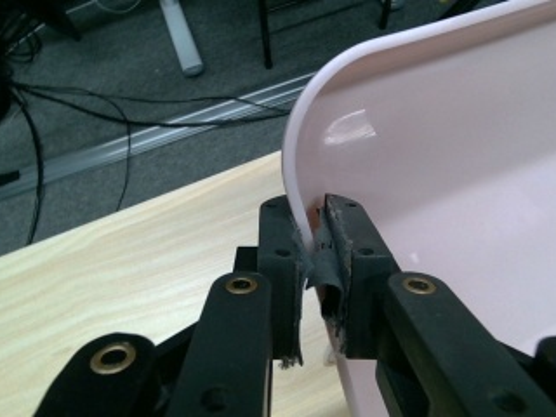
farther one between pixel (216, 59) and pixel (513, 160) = pixel (216, 59)
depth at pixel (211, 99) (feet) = 4.0
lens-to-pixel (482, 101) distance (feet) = 0.5
